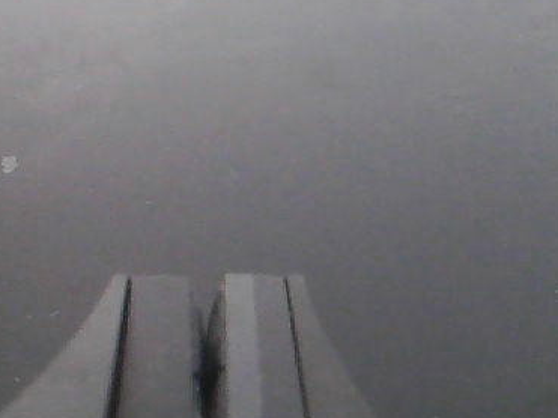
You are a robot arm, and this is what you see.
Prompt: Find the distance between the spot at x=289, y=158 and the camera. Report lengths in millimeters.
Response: 368 mm.

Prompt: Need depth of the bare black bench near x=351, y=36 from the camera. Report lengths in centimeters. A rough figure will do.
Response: About 46 cm from the camera.

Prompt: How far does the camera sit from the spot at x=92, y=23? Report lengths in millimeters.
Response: It's 496 mm away.

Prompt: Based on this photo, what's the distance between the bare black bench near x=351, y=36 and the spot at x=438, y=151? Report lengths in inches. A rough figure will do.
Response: About 5 in apart.

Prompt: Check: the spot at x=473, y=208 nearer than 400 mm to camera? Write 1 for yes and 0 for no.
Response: 1

